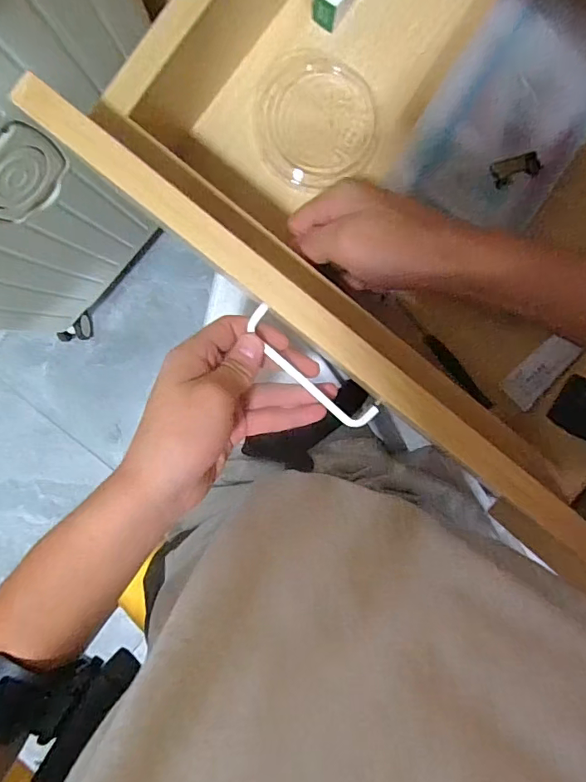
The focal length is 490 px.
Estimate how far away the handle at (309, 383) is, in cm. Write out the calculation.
Edges: (250, 316), (369, 424)
Physical size ≈ 10.3 cm
Apparent size = √((369 - 250)² + (424 - 316)²) = 161 px
Distance = focal length × physical size / apparent size = 490 × 10.3 / 161 = 31.3 cm
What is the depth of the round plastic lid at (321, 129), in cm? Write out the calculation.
Edges: (314, 49), (314, 190)
Physical size ≈ 10.0 cm
Apparent size = 190 - 49 = 141 px
Distance = focal length × physical size / apparent size = 490 × 10.0 / 141 = 34.8 cm
